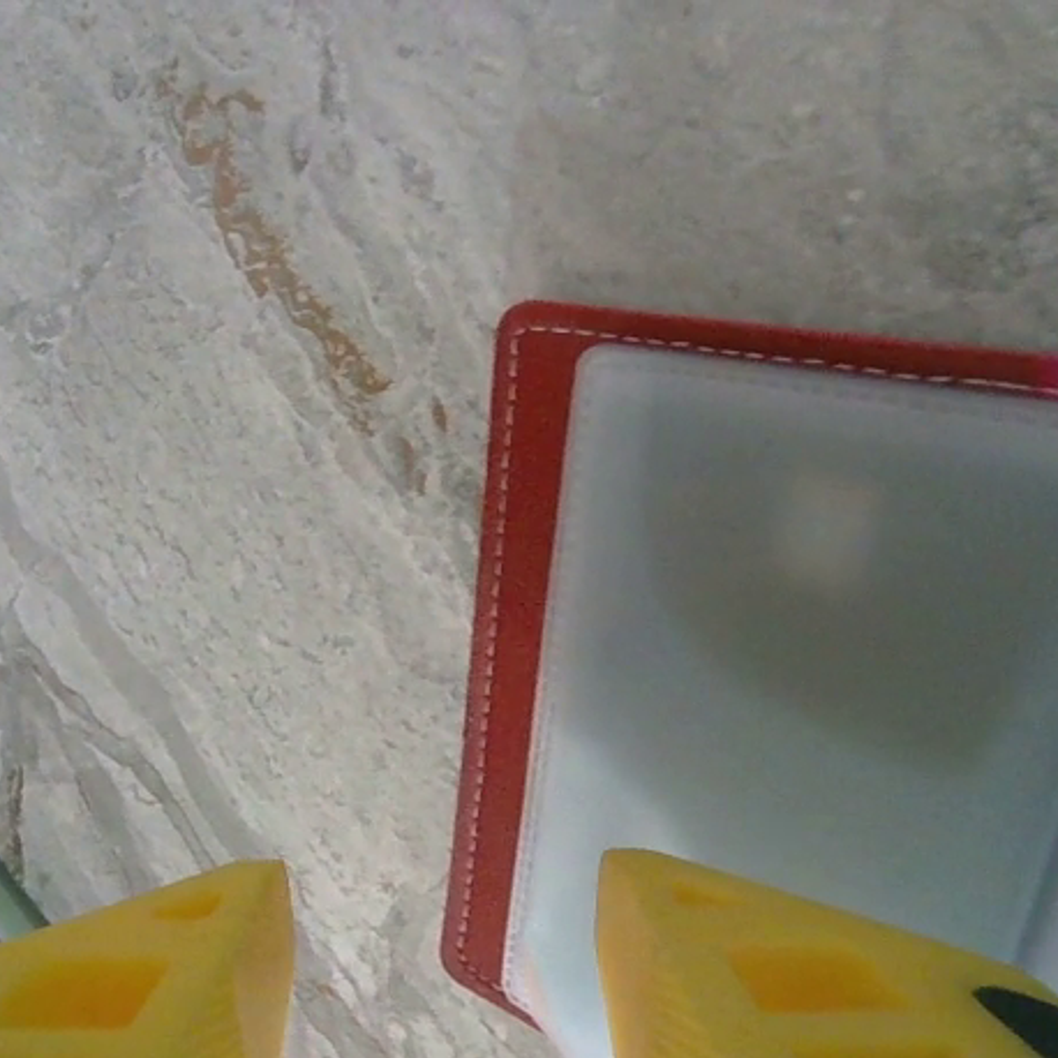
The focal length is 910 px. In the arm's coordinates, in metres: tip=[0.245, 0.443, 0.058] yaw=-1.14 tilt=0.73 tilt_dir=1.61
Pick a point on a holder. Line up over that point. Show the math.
Holder: at (490, 694)
Where the gripper would land: (587, 799)
Offset right in the picture ≈ -0.018 m
Offset up in the picture ≈ 0.009 m
Picture right, in the arm's axes = (cos(yaw), sin(yaw)) = (cos(-1.14), sin(-1.14)) = (0.418, -0.909)
Picture up, in the arm's axes = (-sin(yaw), cos(yaw)) = (0.909, 0.418)
Move = offset right × picture right + offset up × picture up = -0.018 × (0.418, -0.909) + 0.009 × (0.909, 0.418) = (0.001, 0.020) m
New position = tip + move = (0.245, 0.443) + (0.001, 0.020) = (0.246, 0.463) m
Length of the move = √(0.001² + 0.020²) = 0.02002 m
Lined up before moving (within 0.02 m)? 0.02002 ≥ 0.02, so no
